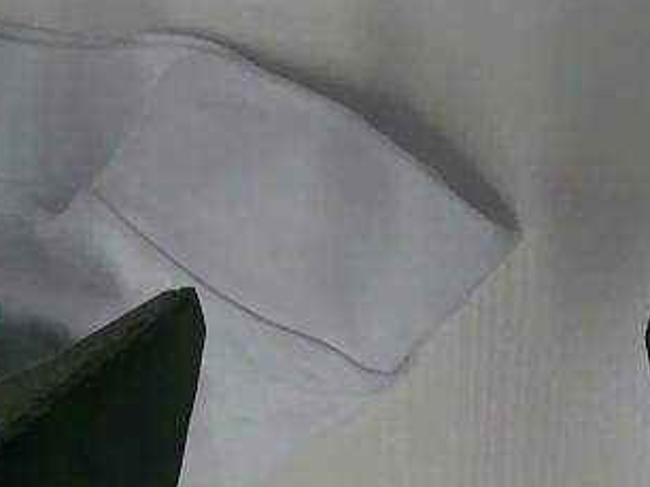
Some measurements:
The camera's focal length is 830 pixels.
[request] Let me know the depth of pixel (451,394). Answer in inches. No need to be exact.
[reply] 12 inches
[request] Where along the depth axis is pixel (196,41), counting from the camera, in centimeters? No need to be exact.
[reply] 33 centimeters
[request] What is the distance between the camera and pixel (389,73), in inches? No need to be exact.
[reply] 12 inches
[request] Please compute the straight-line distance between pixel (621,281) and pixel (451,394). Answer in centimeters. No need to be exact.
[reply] 7 centimeters
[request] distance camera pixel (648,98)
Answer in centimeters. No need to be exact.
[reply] 26 centimeters
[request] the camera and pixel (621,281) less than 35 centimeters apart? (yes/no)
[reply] yes
